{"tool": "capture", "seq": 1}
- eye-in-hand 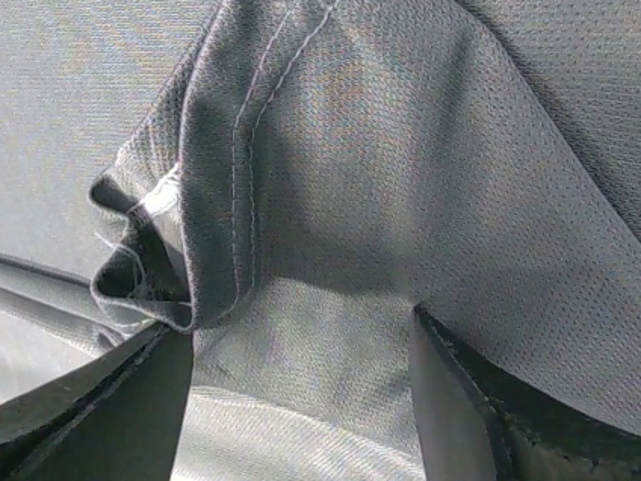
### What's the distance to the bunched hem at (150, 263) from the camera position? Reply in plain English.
The bunched hem at (150, 263) appears at a camera distance of 0.175 m.

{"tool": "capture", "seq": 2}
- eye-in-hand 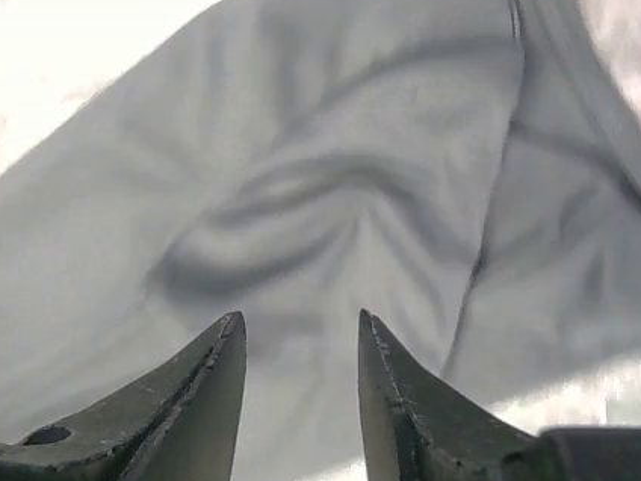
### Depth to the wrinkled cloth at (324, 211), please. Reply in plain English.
From the viewpoint of this photo, the wrinkled cloth at (324, 211) is 0.268 m away.

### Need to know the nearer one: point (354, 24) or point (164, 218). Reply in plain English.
Of point (354, 24) and point (164, 218), the shallower in depth is point (354, 24).

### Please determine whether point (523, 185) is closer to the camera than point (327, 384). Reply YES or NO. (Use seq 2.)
YES

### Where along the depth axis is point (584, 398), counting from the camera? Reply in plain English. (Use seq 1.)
In camera coordinates, point (584, 398) has a depth of 0.139 m.

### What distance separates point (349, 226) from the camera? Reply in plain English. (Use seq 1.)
Point (349, 226) is at a depth of 0.142 m.

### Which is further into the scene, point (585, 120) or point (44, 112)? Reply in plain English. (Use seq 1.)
Between point (585, 120) and point (44, 112), the object deeper in the scene is point (44, 112).

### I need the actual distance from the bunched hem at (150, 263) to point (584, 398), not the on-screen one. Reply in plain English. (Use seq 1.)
Going straight from the bunched hem at (150, 263) to point (584, 398) covers 0.122 m.

